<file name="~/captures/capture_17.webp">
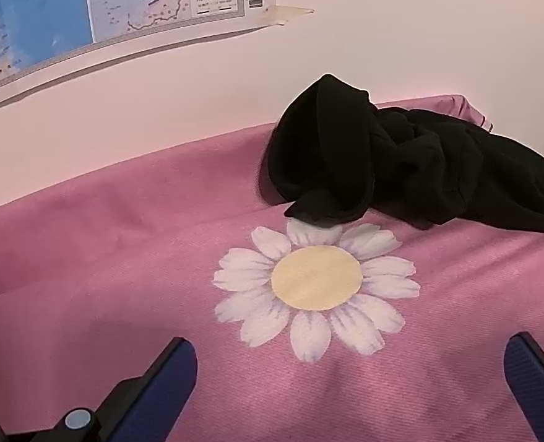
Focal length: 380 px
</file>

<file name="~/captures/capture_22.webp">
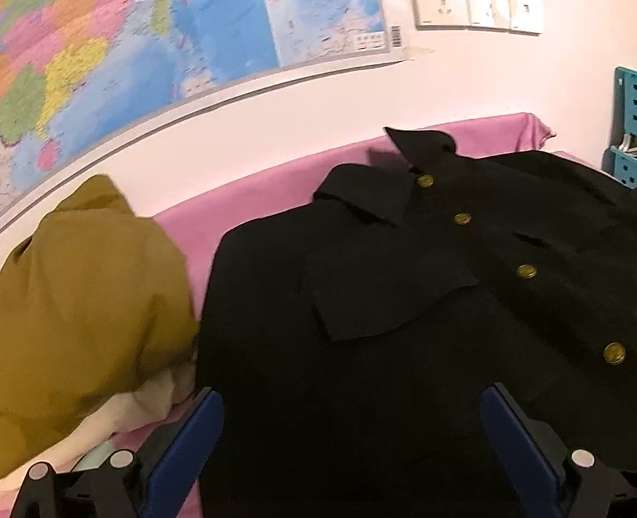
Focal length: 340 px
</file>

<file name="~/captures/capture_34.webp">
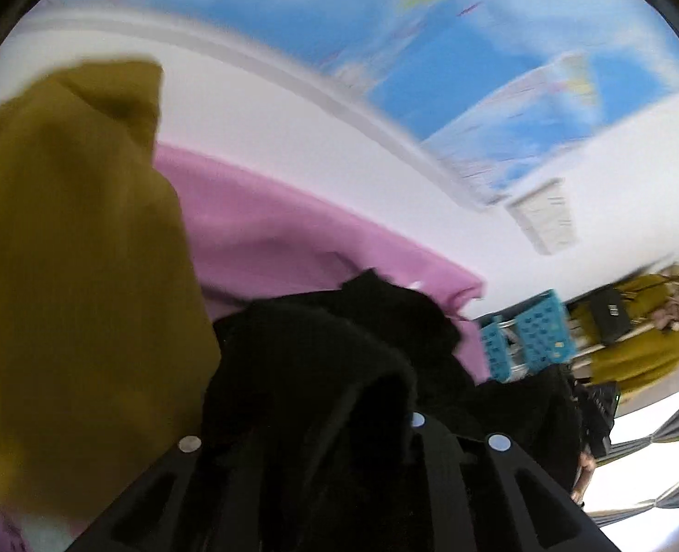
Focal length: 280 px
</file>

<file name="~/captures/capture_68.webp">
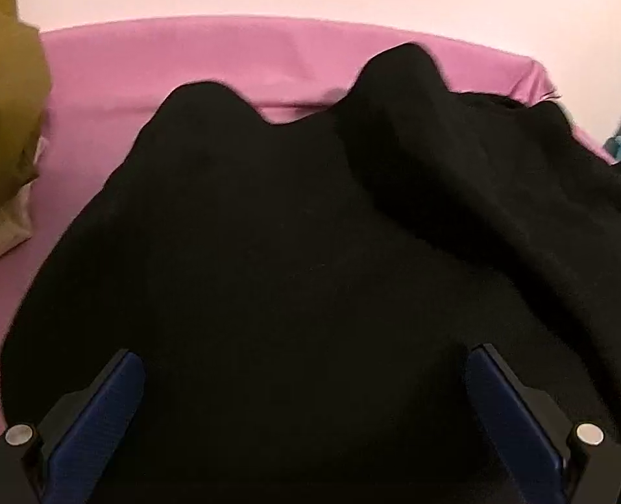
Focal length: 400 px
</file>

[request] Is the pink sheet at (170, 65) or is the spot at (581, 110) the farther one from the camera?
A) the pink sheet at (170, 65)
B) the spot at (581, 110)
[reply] B) the spot at (581, 110)
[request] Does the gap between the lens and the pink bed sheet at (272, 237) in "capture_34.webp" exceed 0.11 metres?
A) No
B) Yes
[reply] B) Yes
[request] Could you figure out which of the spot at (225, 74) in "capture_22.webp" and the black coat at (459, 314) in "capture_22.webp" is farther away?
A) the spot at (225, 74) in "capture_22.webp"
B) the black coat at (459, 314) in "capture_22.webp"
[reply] A) the spot at (225, 74) in "capture_22.webp"
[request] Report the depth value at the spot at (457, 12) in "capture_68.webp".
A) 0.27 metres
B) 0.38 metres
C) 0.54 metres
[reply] B) 0.38 metres
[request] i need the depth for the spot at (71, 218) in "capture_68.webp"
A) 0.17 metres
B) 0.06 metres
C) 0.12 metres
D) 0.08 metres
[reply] A) 0.17 metres
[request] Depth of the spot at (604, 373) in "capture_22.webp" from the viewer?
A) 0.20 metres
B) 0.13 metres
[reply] B) 0.13 metres
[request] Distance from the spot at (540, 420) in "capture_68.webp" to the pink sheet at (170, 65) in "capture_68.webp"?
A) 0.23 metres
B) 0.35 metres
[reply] B) 0.35 metres
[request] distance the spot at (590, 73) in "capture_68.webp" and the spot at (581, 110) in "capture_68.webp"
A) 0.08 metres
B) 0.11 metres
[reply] A) 0.08 metres
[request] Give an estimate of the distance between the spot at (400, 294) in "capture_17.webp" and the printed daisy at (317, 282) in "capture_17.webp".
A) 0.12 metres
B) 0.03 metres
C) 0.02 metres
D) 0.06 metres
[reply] D) 0.06 metres
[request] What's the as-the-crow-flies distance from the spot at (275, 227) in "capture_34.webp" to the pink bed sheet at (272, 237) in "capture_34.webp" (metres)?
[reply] 0.01 metres
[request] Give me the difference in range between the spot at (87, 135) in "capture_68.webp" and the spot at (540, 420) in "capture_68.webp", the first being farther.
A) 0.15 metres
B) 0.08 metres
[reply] A) 0.15 metres
